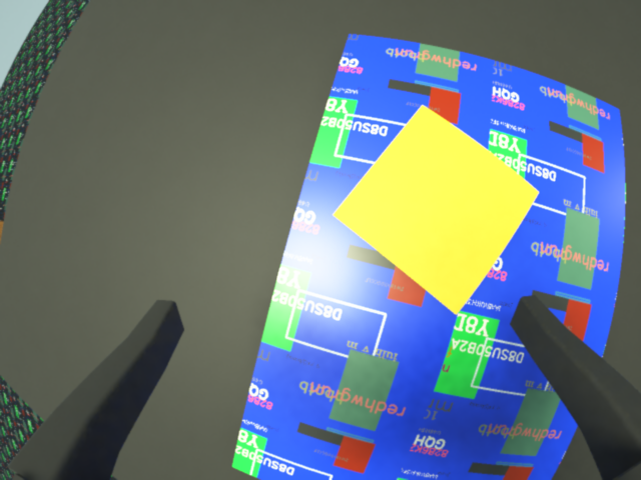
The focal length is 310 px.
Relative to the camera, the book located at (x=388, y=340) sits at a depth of 128 mm.
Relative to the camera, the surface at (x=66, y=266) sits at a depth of 187 mm.
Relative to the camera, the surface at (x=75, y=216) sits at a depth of 191 mm.
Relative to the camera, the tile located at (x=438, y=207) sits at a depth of 129 mm.
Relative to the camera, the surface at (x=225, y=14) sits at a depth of 186 mm.
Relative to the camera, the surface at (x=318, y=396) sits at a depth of 131 mm.
